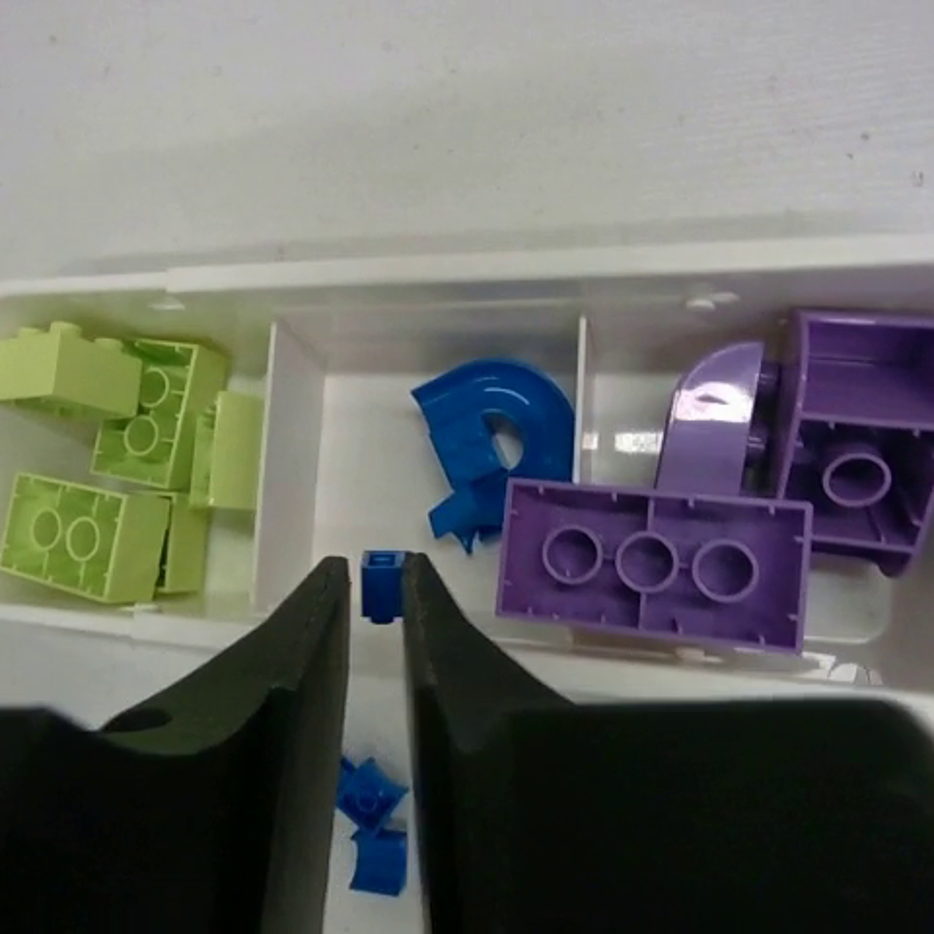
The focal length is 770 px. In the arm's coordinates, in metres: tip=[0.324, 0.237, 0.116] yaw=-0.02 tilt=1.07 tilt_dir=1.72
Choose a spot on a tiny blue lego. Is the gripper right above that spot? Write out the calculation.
Tiny blue lego: at (380, 851)
Spot straight below the gripper: (375, 572)
Gap right in the image: about -0.032 m
Gap up in the image: about -0.080 m
Image right, in the arm's axes = (cos(yaw), sin(yaw)) = (cos(-0.02), sin(-0.02)) = (1.000, -0.020)
Image up, in the arm's axes = (-sin(yaw), cos(yaw)) = (0.020, 1.000)
Move = gap right * image right + gap up * image up = -0.032 * (1.000, -0.020) + (-0.080) * (0.020, 1.000) = (-0.034, -0.079) m
Goal = tip + move = (0.324, 0.237) + (-0.034, -0.079) = (0.290, 0.158) m
Length of the move = sqrt((-0.034)^2 + (-0.079)^2) = 0.086 m
Lined up (within 0.02 m)? 0.086 >= 0.02, so no
